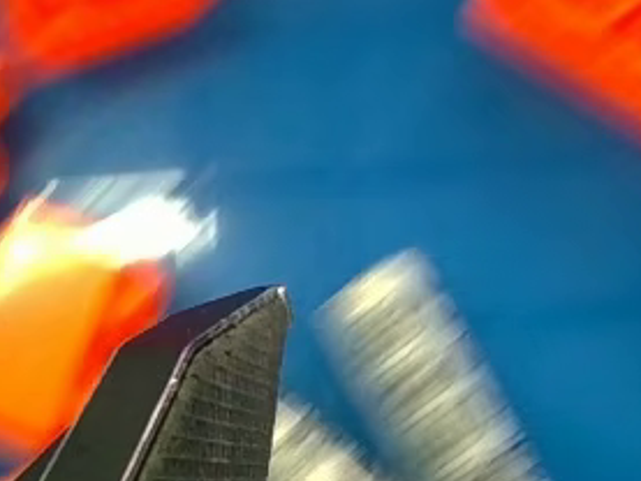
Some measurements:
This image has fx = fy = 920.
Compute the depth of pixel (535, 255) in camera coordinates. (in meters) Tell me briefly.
In camera coordinates, pixel (535, 255) has a depth of 0.16 m.
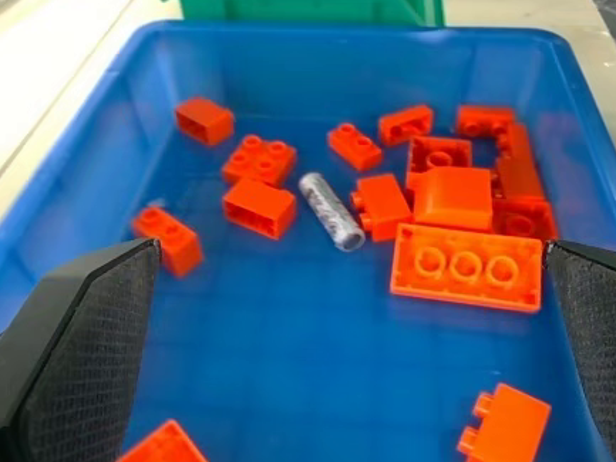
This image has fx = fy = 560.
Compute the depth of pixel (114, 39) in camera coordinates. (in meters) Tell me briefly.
In camera coordinates, pixel (114, 39) has a depth of 0.44 m.
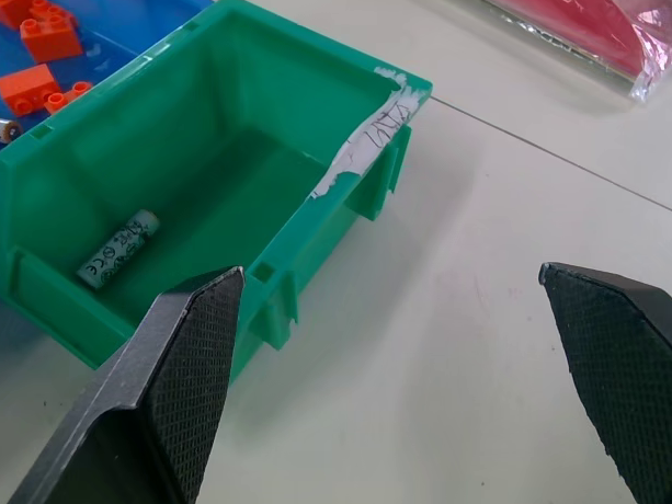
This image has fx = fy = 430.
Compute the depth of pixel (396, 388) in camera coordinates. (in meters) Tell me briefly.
In camera coordinates, pixel (396, 388) has a depth of 0.20 m.
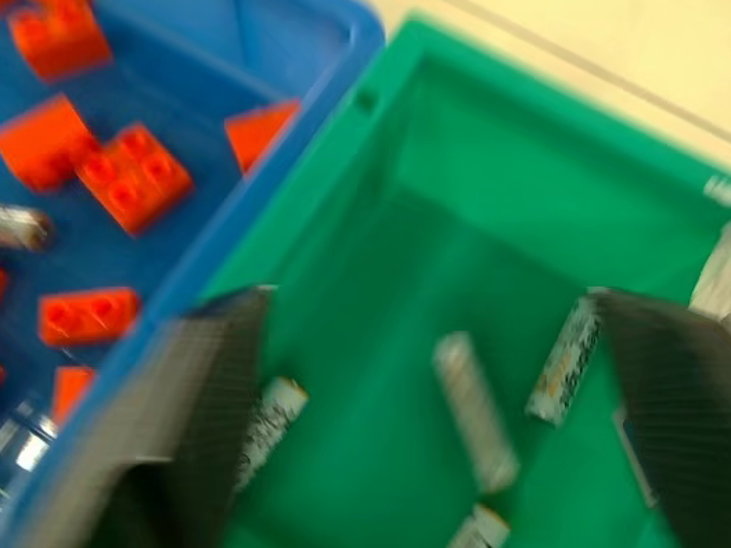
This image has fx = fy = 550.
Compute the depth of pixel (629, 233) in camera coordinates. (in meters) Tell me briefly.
In camera coordinates, pixel (629, 233) has a depth of 0.18 m.
